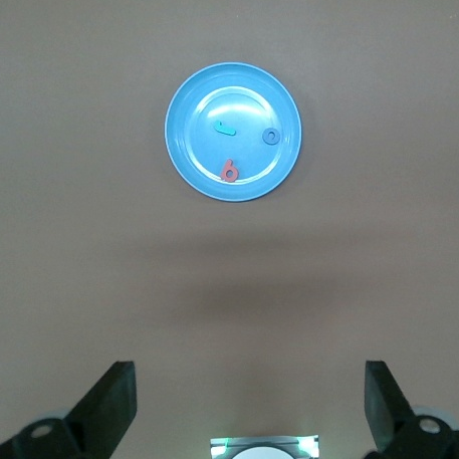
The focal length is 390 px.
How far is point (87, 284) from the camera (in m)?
0.625
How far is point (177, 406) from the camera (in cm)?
67.5
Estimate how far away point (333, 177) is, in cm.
60.5
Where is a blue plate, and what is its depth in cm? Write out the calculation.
Location: (234, 128)
Endpoints: (233, 62), (233, 201)
Size in pixels = 201 - 62 = 139 px
Actual size ≈ 19.8 cm
Depth = focal length · actual size / size in pixels = 390 · 19.8 / 139 = 55.6 cm
